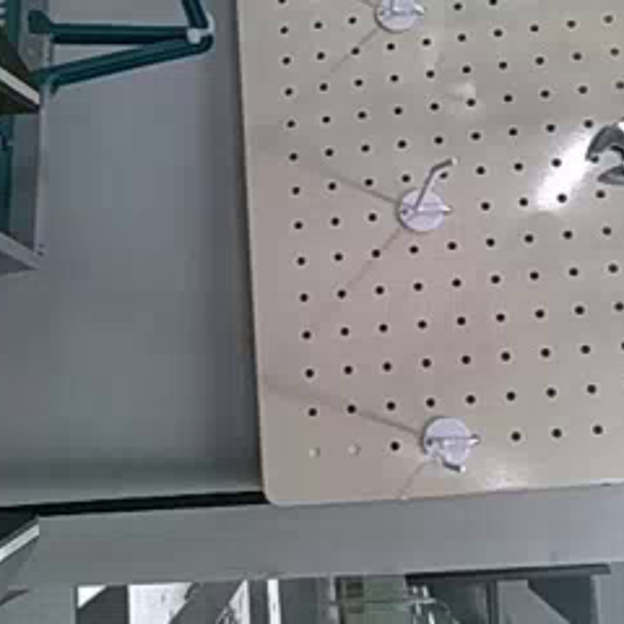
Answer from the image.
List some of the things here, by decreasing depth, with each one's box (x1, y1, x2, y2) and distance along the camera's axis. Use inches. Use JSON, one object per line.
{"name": "white pegboard hook", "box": [398, 159, 458, 234], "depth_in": 17.0}
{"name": "white pegboard hook", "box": [421, 416, 481, 473], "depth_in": 15.8}

